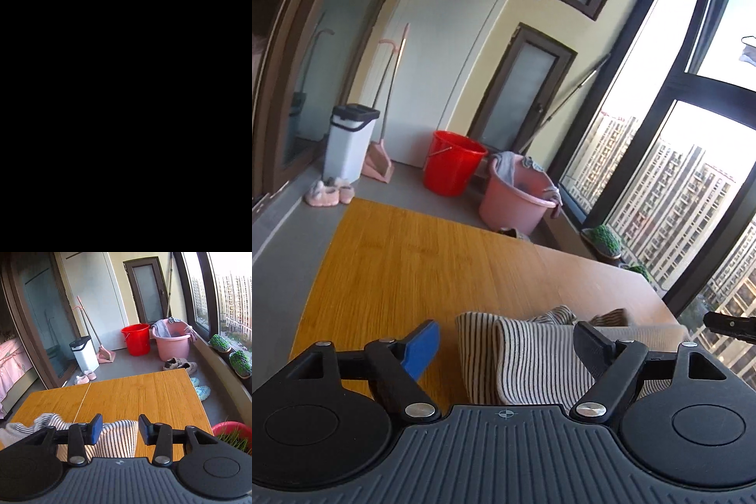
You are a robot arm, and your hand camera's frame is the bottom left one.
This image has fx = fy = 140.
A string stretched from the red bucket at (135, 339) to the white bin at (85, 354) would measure 2 ft.
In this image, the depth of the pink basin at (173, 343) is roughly 4 ft.
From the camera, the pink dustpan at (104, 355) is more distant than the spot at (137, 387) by 5 ft.
